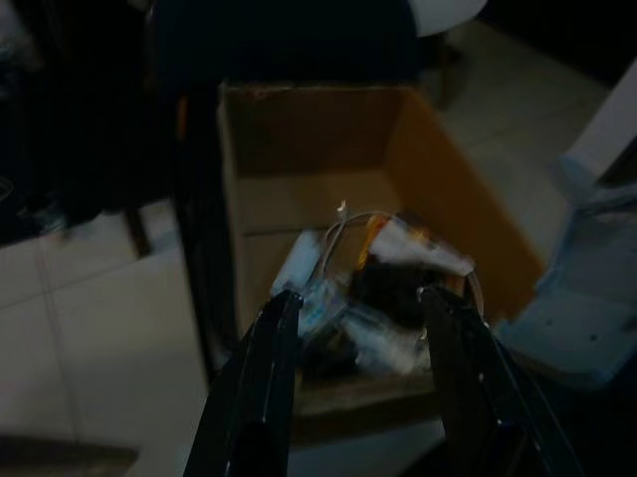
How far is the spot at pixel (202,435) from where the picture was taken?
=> Depth: 6.7cm.
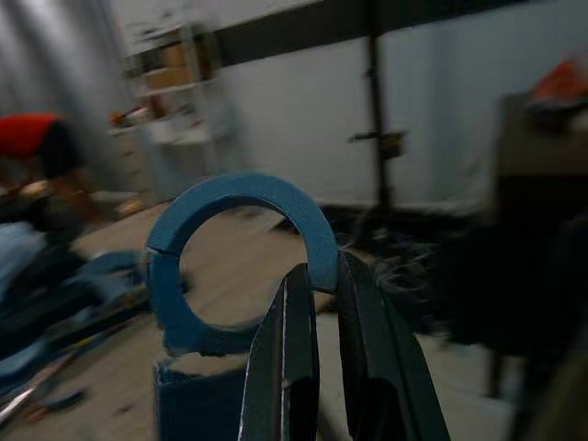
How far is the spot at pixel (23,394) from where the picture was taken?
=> Depth: 40.9cm.
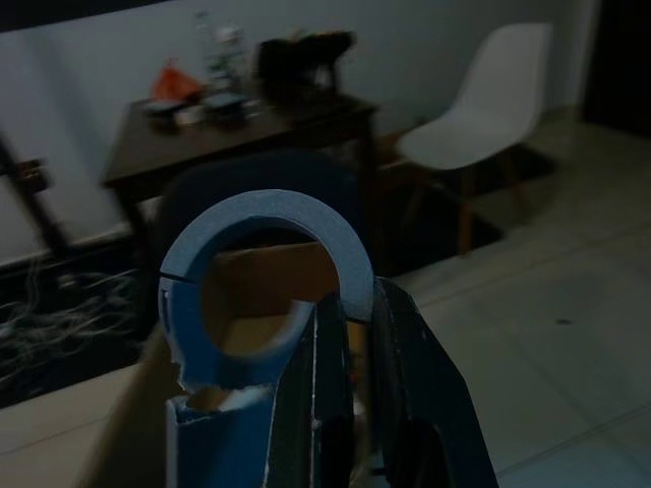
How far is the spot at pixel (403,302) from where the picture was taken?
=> Depth: 9.0cm.
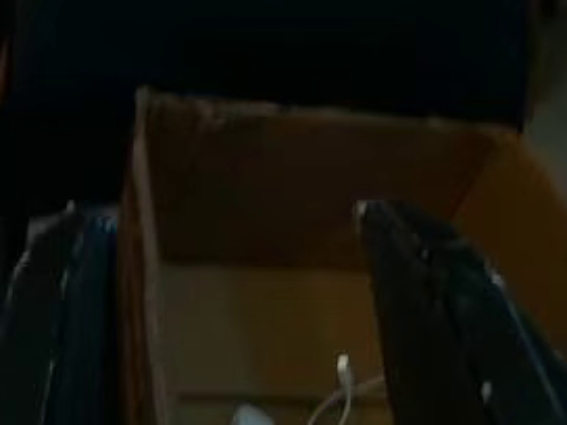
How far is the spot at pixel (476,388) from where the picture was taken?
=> Depth: 8.1cm.
